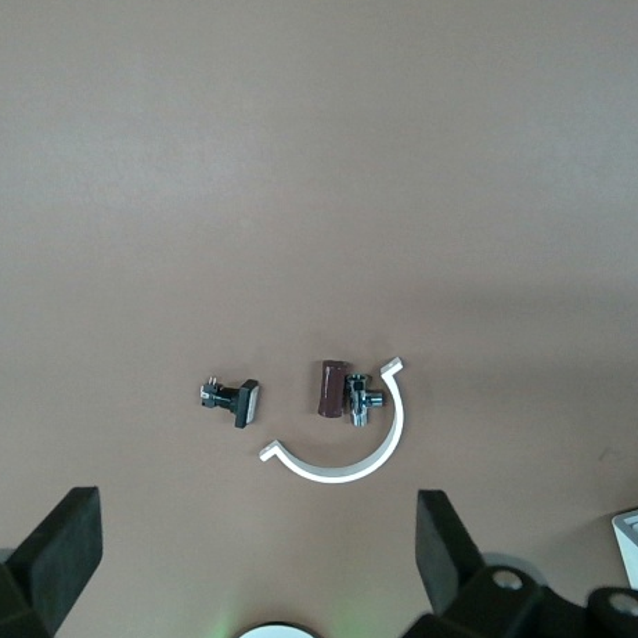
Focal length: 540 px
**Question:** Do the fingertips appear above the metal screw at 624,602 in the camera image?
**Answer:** yes

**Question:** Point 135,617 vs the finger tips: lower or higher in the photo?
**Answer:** lower

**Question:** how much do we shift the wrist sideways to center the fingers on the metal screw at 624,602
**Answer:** right by 7.0 centimetres

